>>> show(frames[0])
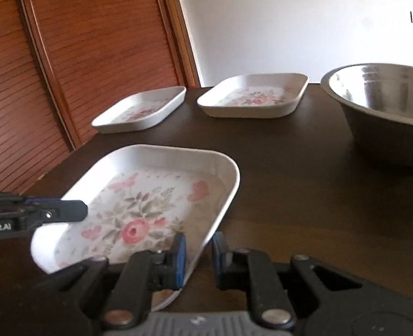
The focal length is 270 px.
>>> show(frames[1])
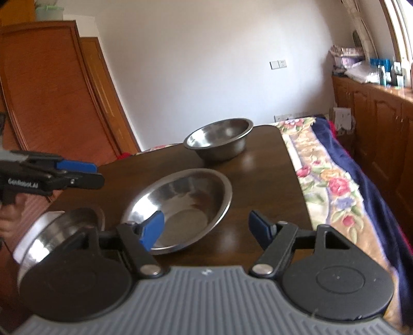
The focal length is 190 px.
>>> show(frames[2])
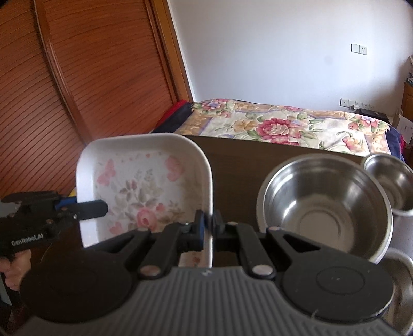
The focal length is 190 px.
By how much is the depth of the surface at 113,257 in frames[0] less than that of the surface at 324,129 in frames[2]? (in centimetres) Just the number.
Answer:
78.2
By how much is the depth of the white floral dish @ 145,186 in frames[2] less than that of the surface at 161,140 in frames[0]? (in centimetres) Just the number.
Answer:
16.7
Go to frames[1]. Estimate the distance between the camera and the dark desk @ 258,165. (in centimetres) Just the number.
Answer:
27.3
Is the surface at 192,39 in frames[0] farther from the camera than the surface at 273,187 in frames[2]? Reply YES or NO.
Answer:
YES
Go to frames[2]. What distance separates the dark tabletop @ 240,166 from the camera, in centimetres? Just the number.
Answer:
32.1
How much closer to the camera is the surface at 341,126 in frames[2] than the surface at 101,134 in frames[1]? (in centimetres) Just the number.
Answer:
31.2
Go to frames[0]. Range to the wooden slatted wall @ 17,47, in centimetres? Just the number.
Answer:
61.3
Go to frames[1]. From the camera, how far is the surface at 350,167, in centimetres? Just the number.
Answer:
67.8
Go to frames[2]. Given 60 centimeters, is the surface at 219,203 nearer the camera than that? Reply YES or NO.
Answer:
YES
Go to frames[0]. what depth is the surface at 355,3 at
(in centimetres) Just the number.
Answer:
135.9
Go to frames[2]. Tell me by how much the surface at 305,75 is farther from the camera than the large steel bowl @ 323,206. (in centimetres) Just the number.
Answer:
130.2
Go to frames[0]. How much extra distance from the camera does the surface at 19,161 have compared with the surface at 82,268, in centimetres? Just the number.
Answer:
61.1
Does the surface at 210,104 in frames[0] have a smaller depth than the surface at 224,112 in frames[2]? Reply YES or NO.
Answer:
YES
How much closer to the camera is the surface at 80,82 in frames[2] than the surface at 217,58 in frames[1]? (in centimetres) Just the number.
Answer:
108.9
